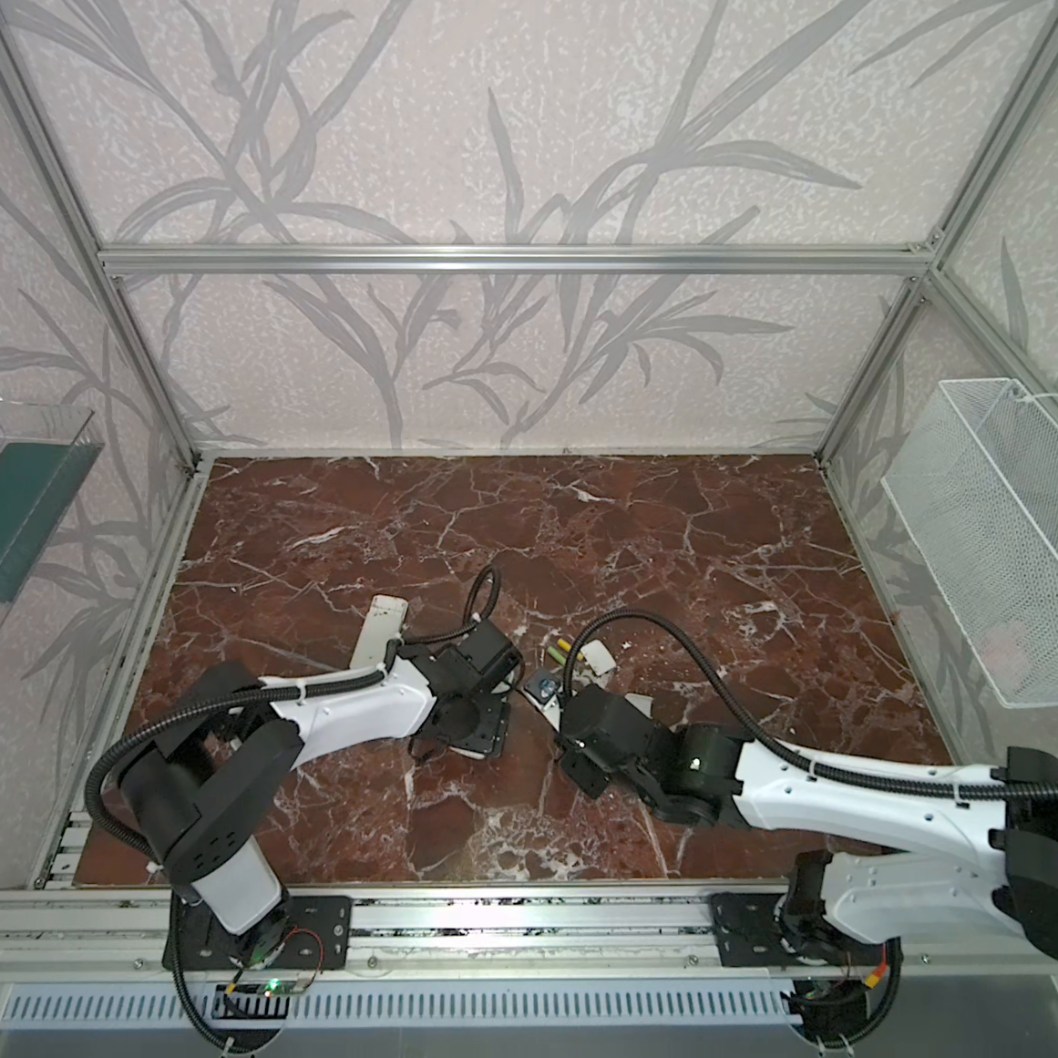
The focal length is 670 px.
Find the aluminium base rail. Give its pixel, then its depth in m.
(18, 934), 0.769 m
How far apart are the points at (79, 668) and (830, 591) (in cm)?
113.9
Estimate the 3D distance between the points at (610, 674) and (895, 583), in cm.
53.4
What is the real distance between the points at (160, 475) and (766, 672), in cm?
106.6
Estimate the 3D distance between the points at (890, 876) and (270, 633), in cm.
81.1
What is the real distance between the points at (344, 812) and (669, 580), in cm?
59.2
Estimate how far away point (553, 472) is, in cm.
122.4
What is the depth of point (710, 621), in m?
1.027
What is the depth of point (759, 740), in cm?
56.8
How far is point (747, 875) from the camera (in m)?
0.802
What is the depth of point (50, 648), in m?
0.900
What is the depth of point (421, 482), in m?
1.212
